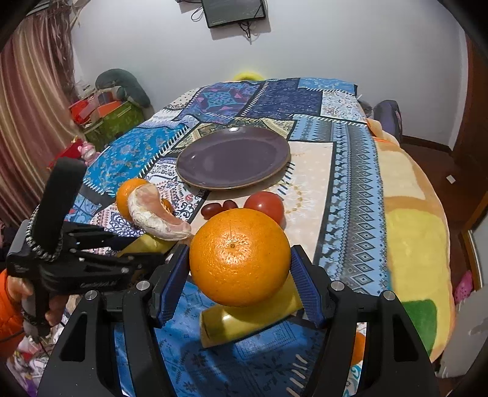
The large round orange seen at <239, 253> is roughly 5.8 cm across.
The Euclidean distance from the large round orange seen at <239, 253> to the purple plate seen at <232, 157> measures 25.0 cm.
For the large round orange seen at <239, 253> versus the purple plate, the deeper object is the purple plate.
